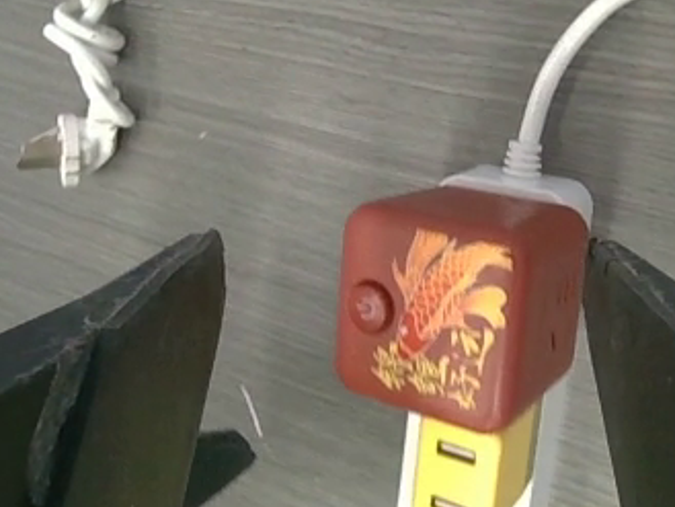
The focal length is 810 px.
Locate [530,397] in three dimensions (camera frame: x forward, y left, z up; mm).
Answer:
(223, -53, -39)

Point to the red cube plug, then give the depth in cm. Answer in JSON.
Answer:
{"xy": [462, 298], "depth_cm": 21.1}

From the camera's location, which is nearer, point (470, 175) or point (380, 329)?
point (380, 329)

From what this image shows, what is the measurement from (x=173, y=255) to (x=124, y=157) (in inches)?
10.40

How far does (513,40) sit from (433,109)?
0.041 meters

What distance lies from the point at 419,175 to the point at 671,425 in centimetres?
21.8

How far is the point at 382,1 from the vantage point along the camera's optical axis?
0.303 meters

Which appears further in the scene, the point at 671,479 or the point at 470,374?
the point at 470,374

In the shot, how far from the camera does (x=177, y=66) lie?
36.0 centimetres

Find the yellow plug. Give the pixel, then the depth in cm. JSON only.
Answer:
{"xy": [472, 483], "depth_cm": 23.7}

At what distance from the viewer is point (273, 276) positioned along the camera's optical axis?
1.162ft

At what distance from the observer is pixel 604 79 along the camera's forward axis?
266 millimetres

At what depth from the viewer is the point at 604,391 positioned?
0.134 m

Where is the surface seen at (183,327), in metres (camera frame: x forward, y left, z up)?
(0.131, 0.024, -0.011)

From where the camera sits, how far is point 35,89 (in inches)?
16.04

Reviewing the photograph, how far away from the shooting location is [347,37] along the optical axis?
0.314m

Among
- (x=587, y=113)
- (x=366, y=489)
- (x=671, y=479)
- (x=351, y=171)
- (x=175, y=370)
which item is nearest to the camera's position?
(x=671, y=479)

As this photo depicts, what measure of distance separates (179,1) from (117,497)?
287 mm

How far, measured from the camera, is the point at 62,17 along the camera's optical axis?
347mm
